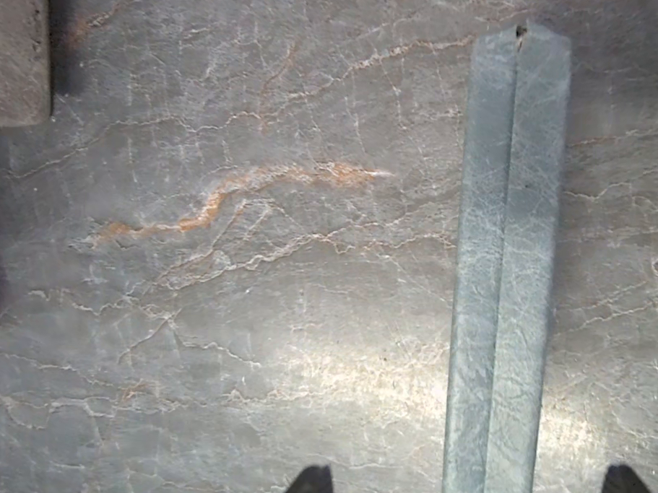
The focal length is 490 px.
### Let me know whether the spot at (x=372, y=192) is farther from the camera than 20 inches. Answer yes or no.
No

### distance from camera to the shut blue-grey case at (x=503, y=264)?
6.0 inches

### Which is farther from the spot the photo was taken from, the spot at (x=646, y=440) or the spot at (x=254, y=357)?
The spot at (x=254, y=357)

### Next: the spot at (x=27, y=27) or the spot at (x=102, y=483), which is closer to the camera?
The spot at (x=27, y=27)

### I'm checking: the spot at (x=85, y=285) further than 7 inches from the camera? Answer yes or no.
Yes

### What distance is the spot at (x=106, y=483) from the camera at?
13.2 inches

